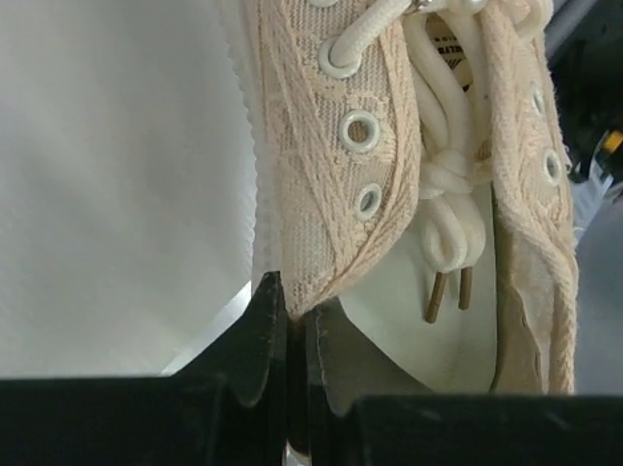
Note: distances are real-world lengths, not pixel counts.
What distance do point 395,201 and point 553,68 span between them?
355mm

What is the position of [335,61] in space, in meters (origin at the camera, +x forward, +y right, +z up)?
(0.105, 0.005, 0.035)

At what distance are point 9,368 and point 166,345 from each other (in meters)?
0.06

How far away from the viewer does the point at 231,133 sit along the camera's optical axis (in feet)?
0.84

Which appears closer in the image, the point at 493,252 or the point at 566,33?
the point at 493,252

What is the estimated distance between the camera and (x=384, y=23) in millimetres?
104

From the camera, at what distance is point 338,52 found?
10.4cm

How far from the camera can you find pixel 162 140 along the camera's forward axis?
9.33 inches

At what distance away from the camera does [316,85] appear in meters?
0.11

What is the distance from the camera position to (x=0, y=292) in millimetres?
200

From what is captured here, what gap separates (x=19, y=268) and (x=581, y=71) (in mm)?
397

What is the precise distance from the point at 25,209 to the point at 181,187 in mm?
66

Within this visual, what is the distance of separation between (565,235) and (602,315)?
1.182 feet

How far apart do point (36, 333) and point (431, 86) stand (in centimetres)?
18.0

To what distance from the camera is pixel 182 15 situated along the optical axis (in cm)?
24.4

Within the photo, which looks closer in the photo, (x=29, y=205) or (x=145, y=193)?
(x=29, y=205)

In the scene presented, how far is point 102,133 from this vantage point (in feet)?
0.73

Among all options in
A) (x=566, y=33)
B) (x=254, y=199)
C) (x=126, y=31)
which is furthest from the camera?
(x=566, y=33)

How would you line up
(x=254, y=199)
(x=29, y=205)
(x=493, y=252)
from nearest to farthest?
(x=493, y=252) < (x=29, y=205) < (x=254, y=199)

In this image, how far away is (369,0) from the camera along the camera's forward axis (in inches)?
4.20

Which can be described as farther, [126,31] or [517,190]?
[126,31]

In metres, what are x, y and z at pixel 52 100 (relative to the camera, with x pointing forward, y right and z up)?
(0.212, -0.109, 0.056)

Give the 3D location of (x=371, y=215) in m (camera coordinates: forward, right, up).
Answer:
(0.109, 0.012, 0.004)
